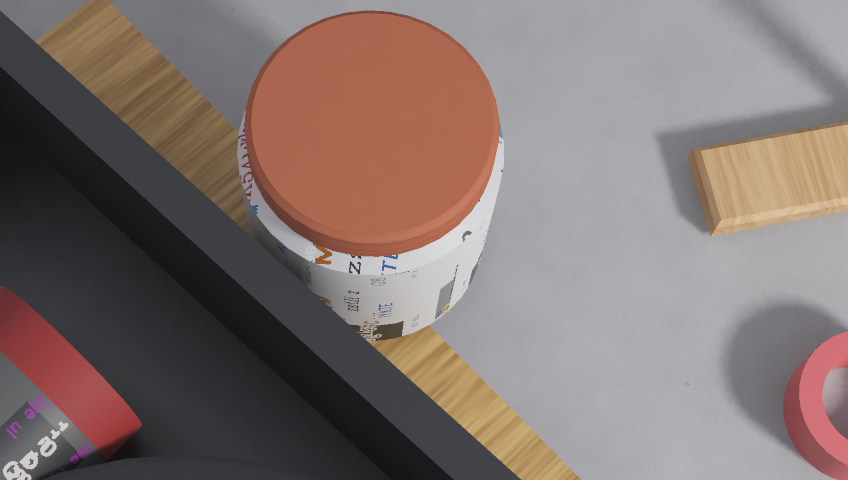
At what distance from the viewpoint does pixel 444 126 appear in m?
0.429

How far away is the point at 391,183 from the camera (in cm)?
42.2

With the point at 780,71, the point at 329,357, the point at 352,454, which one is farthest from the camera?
the point at 780,71

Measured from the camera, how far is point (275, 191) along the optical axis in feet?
1.379

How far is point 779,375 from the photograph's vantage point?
50.9 cm

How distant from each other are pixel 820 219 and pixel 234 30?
0.715 feet

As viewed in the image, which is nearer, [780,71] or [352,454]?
[352,454]

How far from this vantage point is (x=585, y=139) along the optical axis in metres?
0.535

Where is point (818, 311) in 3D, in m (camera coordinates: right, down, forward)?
(0.135, 0.024, 0.517)

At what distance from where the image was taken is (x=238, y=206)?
519 millimetres

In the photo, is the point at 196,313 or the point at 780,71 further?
the point at 780,71

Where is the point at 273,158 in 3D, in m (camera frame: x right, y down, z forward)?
(-0.042, -0.023, 0.423)

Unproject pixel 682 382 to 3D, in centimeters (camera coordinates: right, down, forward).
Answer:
(8.7, 4.8, 50.6)

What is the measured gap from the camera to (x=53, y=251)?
0.507m

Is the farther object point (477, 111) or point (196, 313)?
point (196, 313)

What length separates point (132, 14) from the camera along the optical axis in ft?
1.779

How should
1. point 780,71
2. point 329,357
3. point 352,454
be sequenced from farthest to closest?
point 780,71, point 352,454, point 329,357

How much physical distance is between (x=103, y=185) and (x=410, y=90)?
10.7 centimetres

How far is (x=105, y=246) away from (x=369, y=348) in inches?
4.97

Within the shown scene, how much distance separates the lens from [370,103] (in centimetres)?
43.0

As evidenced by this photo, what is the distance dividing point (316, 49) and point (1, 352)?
12.5cm

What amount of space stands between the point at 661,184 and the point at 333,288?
140 millimetres
